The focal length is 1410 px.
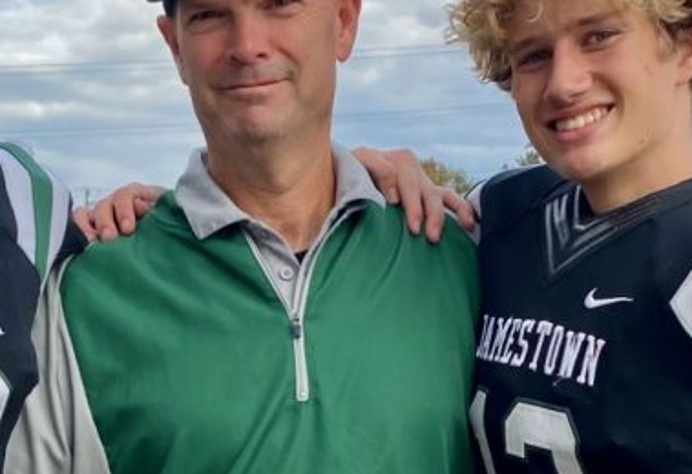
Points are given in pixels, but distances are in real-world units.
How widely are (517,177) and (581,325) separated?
0.54 m

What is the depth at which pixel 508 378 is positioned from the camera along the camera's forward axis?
84.7 inches

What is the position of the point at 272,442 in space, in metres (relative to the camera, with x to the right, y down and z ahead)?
(-0.11, 0.32, 2.16)

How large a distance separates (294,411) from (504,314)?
1.19 feet

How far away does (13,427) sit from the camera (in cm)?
204

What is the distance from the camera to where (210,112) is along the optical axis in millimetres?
2350

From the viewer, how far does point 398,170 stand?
256 centimetres

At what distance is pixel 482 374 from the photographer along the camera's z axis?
7.37 feet

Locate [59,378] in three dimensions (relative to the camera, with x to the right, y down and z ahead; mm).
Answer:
(-462, 229, 2238)

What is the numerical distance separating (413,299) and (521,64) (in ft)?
1.35

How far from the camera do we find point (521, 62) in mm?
2254

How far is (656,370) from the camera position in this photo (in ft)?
6.38

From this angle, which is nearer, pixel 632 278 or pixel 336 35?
pixel 632 278

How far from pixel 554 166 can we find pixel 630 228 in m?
0.19

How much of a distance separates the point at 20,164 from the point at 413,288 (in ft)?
2.25

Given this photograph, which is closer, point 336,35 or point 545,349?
point 545,349

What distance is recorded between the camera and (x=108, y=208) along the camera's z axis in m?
2.46

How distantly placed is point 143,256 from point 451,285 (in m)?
0.52

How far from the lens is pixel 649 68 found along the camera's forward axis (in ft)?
7.15

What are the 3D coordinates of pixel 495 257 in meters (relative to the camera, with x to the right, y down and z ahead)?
(0.24, 0.03, 2.35)
